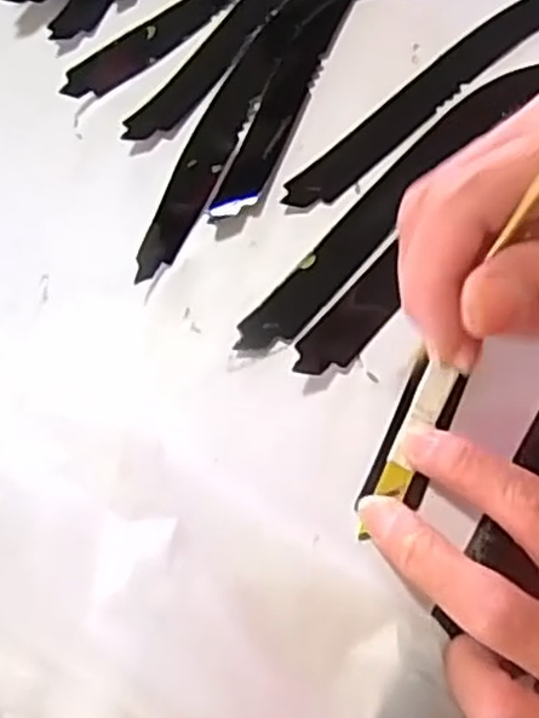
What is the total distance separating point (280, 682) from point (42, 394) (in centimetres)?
11.3

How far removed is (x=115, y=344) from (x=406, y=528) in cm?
11.7

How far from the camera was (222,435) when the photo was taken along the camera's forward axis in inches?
10.68

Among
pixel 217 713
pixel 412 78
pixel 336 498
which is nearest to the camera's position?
pixel 217 713

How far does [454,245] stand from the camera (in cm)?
19.5

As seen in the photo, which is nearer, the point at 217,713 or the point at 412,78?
the point at 217,713

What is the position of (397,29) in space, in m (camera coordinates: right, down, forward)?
(0.059, -0.151, 0.341)

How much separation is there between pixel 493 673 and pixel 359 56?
0.242 m

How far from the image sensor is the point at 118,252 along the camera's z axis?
30.8cm

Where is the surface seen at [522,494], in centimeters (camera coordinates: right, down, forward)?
(7.4, 3.7, 24.3)

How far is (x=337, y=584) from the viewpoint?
257 millimetres

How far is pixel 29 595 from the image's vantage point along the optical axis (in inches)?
9.44

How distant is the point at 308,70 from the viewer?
0.336 meters

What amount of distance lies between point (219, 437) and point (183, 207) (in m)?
0.103

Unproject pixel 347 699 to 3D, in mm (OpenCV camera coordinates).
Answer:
(22, 93, 247)

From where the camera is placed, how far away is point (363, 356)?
28.5cm

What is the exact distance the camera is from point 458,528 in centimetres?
26.6

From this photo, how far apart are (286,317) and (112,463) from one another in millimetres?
80

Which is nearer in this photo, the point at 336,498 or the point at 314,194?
the point at 336,498

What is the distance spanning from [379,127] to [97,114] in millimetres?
122

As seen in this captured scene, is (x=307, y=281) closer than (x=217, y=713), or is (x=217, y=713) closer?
(x=217, y=713)

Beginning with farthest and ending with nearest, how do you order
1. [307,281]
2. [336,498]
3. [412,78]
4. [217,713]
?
[412,78] → [307,281] → [336,498] → [217,713]

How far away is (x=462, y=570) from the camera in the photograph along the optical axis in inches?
9.25
